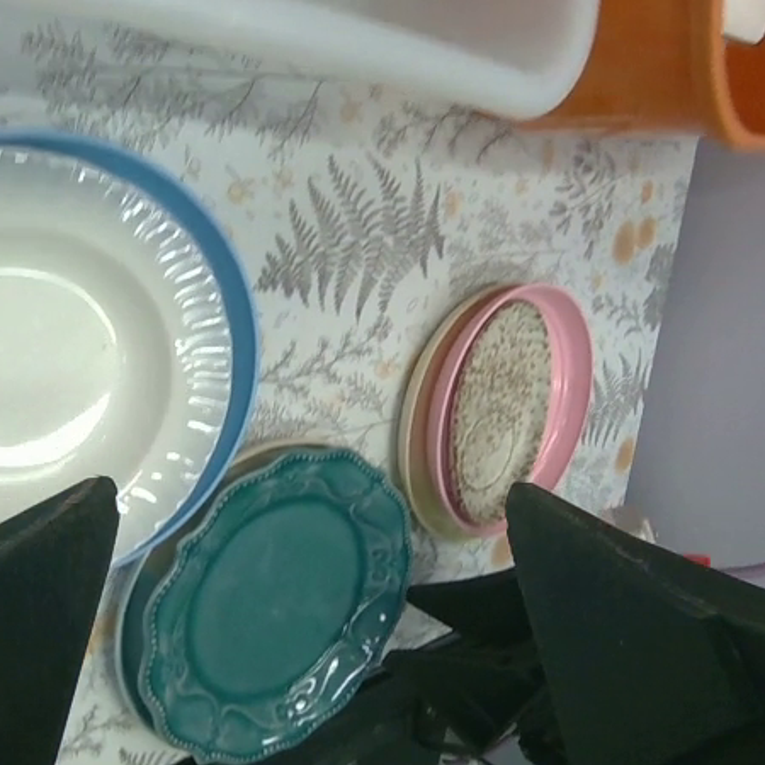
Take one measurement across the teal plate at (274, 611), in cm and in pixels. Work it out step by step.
True size ≈ 19.6 cm
Opposite edges: (175, 743), (376, 469)
Size in the image = √((376 - 175)² + (743 - 469)²) = 340 px
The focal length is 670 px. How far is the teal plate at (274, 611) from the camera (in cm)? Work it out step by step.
Depth = focal length · true size / size in the image = 670 · 19.6 / 340 = 38.6 cm
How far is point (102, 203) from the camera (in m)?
0.28
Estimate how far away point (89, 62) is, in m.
0.29
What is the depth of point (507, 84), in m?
0.28
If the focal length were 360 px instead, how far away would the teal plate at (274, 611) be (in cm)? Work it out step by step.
Depth = focal length · true size / size in the image = 360 · 19.6 / 340 = 20.8 cm
